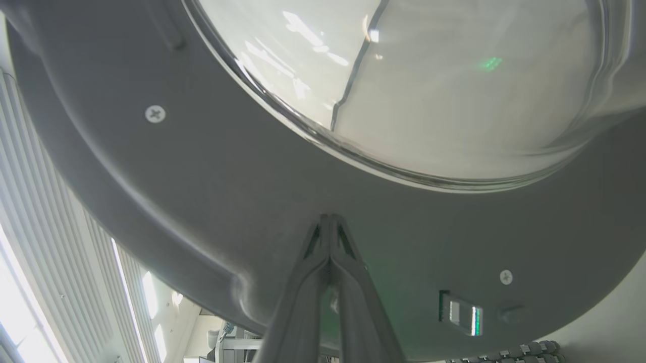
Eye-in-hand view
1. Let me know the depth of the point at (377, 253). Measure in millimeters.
It's about 109 millimeters away.
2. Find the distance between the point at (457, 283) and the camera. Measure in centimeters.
It's 11.4 centimeters away.
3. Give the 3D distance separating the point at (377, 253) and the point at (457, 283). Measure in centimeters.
About 4.2 centimeters apart.
